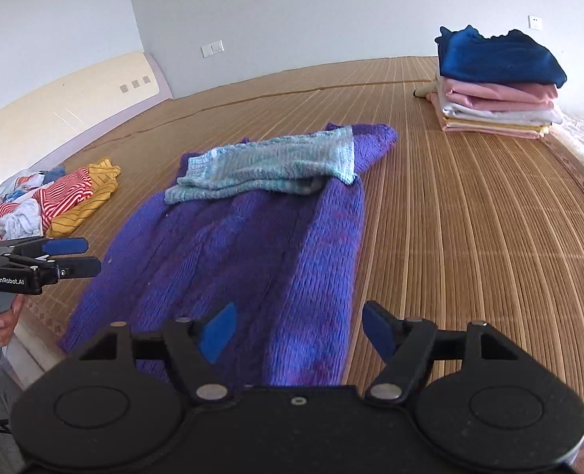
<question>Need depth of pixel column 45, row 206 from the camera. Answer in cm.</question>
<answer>Approx. 43.4 cm.</answer>
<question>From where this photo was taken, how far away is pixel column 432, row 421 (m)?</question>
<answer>Approx. 0.043 m.</answer>
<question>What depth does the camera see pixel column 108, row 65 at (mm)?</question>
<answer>Approx. 1459 mm.</answer>
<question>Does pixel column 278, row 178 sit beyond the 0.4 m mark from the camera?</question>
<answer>Nope.</answer>
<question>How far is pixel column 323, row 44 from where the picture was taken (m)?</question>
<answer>Approx. 1.483 m.</answer>
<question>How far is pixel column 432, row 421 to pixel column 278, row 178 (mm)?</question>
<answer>Approx. 284 mm.</answer>
